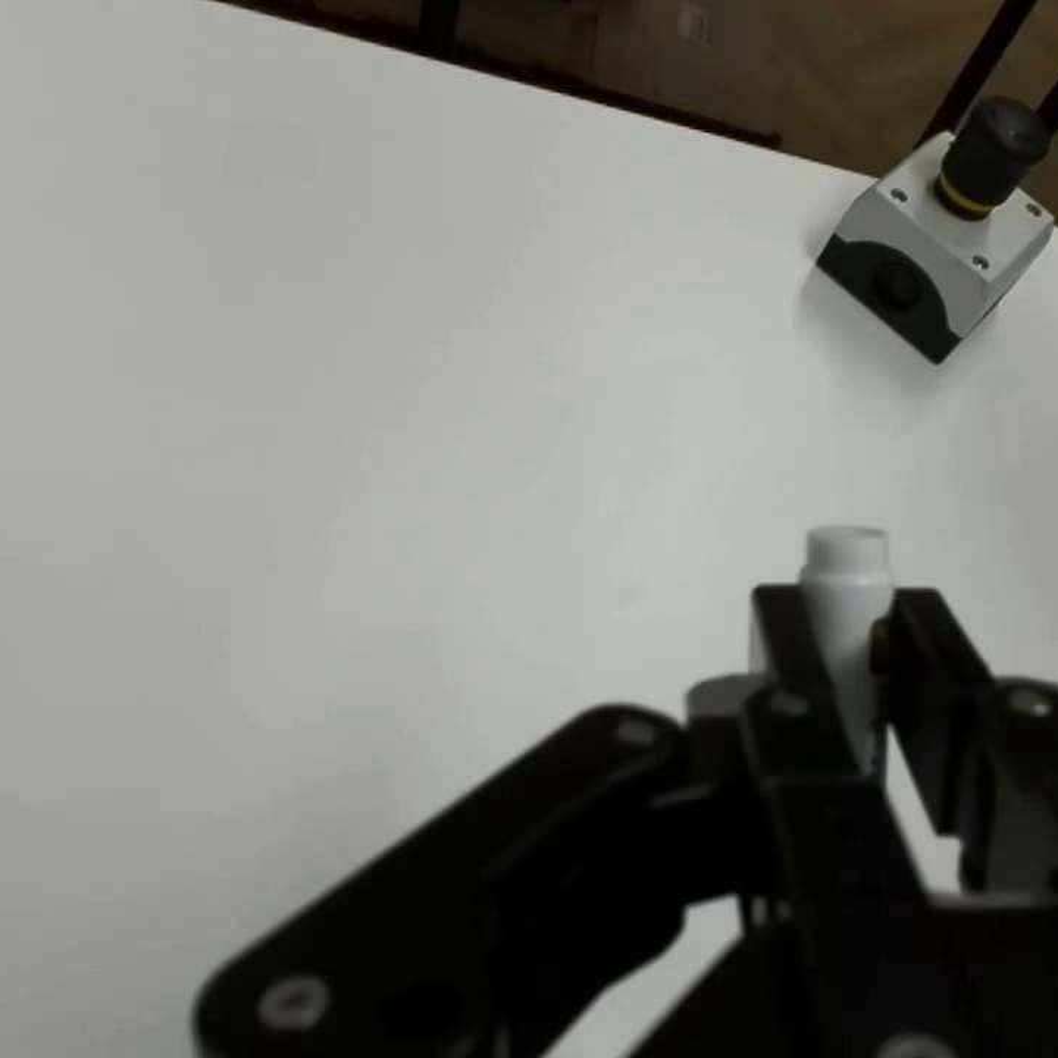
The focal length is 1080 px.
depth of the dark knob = 46.6 cm.
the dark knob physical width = 3.5 cm.
